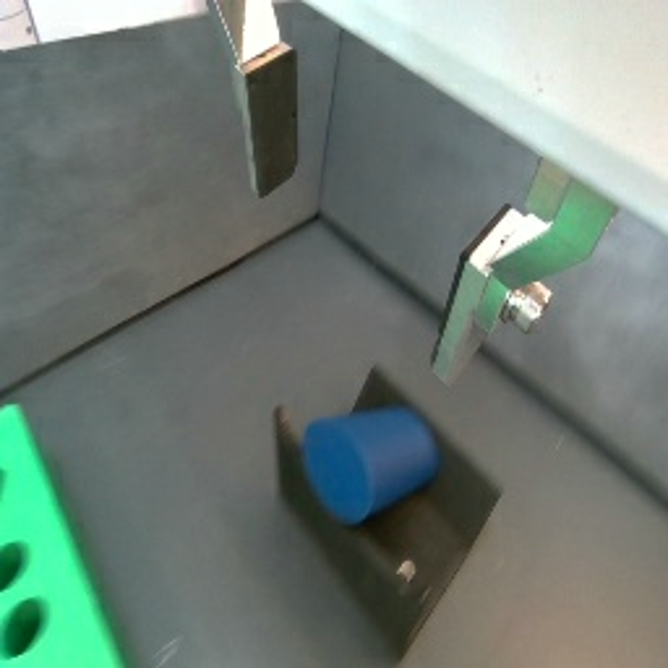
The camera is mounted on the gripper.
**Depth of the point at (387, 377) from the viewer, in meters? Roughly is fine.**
0.33

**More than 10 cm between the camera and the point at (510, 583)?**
yes

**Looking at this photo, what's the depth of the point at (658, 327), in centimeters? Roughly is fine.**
34

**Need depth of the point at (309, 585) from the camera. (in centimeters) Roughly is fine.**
27

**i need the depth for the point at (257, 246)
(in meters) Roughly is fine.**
0.48

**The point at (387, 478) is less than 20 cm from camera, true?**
no

